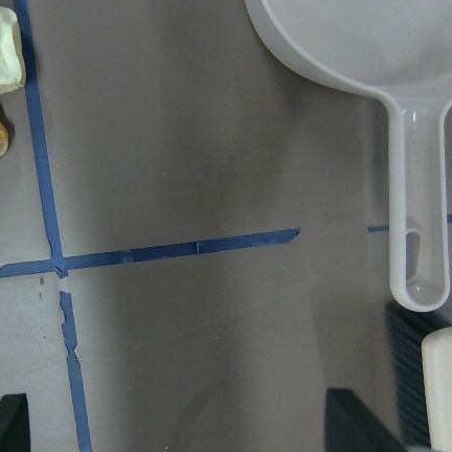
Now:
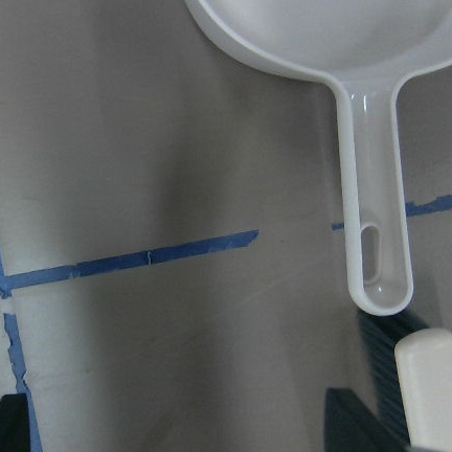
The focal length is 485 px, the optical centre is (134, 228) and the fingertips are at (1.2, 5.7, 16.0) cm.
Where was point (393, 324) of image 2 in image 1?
[421, 322]
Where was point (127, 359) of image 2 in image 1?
[170, 339]
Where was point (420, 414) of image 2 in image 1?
[440, 406]
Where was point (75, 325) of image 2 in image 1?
[125, 306]
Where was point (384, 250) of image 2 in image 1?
[423, 253]
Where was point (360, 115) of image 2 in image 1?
[409, 130]
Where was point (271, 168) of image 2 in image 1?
[316, 172]
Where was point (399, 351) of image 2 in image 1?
[425, 344]
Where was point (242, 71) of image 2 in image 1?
[294, 80]
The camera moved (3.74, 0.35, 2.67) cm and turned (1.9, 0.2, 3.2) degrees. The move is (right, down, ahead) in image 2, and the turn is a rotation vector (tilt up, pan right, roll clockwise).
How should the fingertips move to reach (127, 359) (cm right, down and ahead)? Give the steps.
Match in image 1: (170, 339)
Lens distortion: small
Corrected for the turn = (170, 339) rotated by (-1.9, -0.2, -3.2) degrees = (175, 354)
Parallax in x = 175 - 127 = 48 px
Pixels from centre = 175 - 134 = 41 px
Depth = (focal length · move right - pixels from centre · move ahead) / parallax = (485 · 3.74 - 41 · 2.67) / 48 = (1813.9 - 109.47) / 48 = 1704.43 / 48 = 35.5 cm
Right of the camera = (x - centre x) · depth / focal length = (127 - 134) · 35.5 / 485 = -0.5 cm
Down from the camera = (y - centre y) · depth / focal length = (359 - 228) · 35.5 / 485 = 9.6 cm
Offset = (right, down, depth) - fingertips = (-0.5, 9.6, 35.5) - (1.2, 5.7, 16.0) = (-1.7, 3.9, 19.5) cm
Would the fingertips close on that exact spot? no
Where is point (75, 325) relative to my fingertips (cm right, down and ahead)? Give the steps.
Match in image 1: (125, 306)
Lens distortion: small
Corrected for the turn = (125, 306) rotated by (-1.9, -0.2, -3.2) degrees = (128, 323)
Parallax in x = 128 - 75 = 53 px
Pixels from centre = 128 - 134 = -6 px
Depth = (focal length · move right - pixels from centre · move ahead) / parallax = (485 · 3.74 - (-6) · 2.67) / 53 = (1813.9 - (-16.02)) / 53 = 1829.92 / 53 = 34.5 cm
Right of the camera = (x - centre x) · depth / focal length = (75 - 134) · 34.5 / 485 = -4.2 cm
Down from the camera = (y - centre y) · depth / focal length = (325 - 228) · 34.5 / 485 = 6.9 cm
Offset = (right, down, depth) - fingertips = (-4.2, 6.9, 34.5) - (1.2, 5.7, 16.0) = (-5.4, 1.2, 18.5) cm
Would the fingertips close on that exact spot? no
